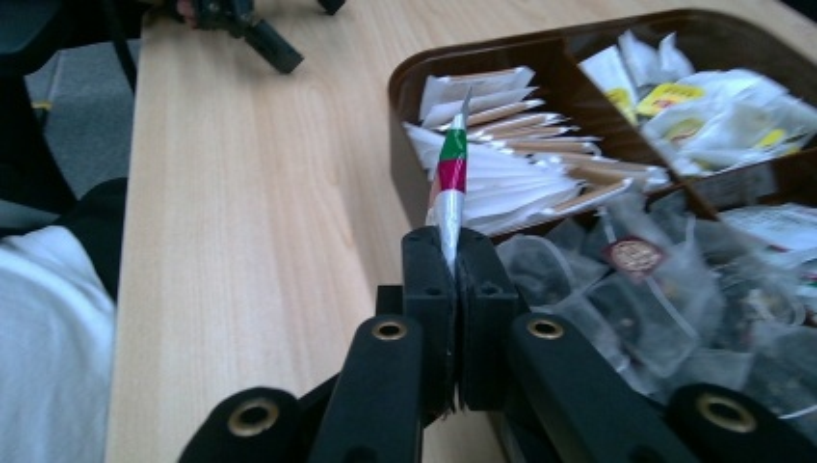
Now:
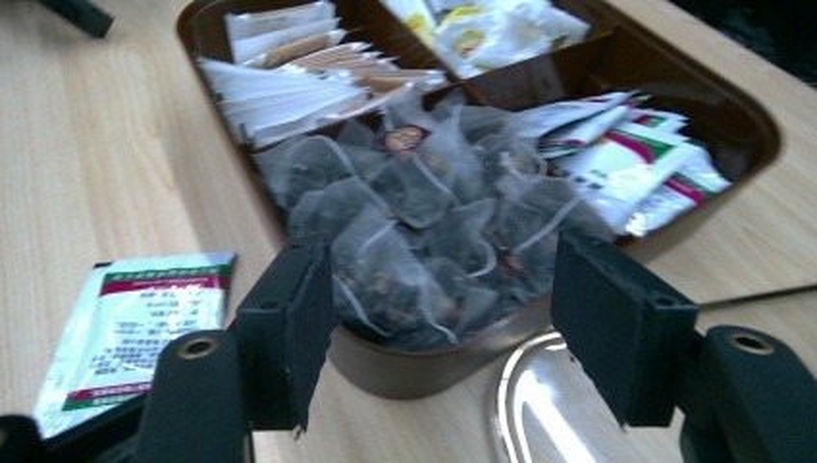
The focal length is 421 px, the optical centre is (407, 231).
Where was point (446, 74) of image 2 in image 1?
[667, 172]
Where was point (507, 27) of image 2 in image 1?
[730, 116]
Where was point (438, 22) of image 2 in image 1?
[640, 97]
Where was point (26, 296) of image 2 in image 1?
[219, 341]
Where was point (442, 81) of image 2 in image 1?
[664, 182]
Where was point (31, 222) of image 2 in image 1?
[225, 262]
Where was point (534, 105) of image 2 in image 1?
[742, 204]
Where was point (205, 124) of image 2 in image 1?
[382, 177]
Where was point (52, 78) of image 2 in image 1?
[245, 111]
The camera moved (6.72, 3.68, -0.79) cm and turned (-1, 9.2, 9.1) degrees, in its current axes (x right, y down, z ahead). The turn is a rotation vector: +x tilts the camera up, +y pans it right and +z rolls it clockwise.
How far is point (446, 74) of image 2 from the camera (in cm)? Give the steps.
Match in image 1: (667, 172)
Lens distortion: small
Corrected for the turn = (667, 172) rotated by (1, -9.2, -9.1) degrees = (570, 137)
Parallax in x = 570 − 446 = 124 px
Pixels from centre = 570 − 407 = 163 px
Depth = (focal length × move right − pixels from centre × move ahead) ÷ parallax = (421 × 6.72 − 163 × (-0.79)) ÷ 124 = (2829.12 − (-128.77)) ÷ 124 = 2957.89 ÷ 124 = 23.9 cm
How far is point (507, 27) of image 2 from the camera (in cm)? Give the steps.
Match in image 1: (730, 116)
Lens distortion: small
Corrected for the turn = (730, 116) rotated by (1, -9.2, -9.1) degrees = (615, 79)
Parallax in x = 615 − 507 = 108 px
Pixels from centre = 615 − 407 = 208 px
Depth = (focal length × move right − pixels from centre × move ahead) ÷ parallax = (421 × 6.72 − 208 × (-0.79)) ÷ 108 = (2829.12 − (-164.32)) ÷ 108 = 2993.44 ÷ 108 = 27.7 cm
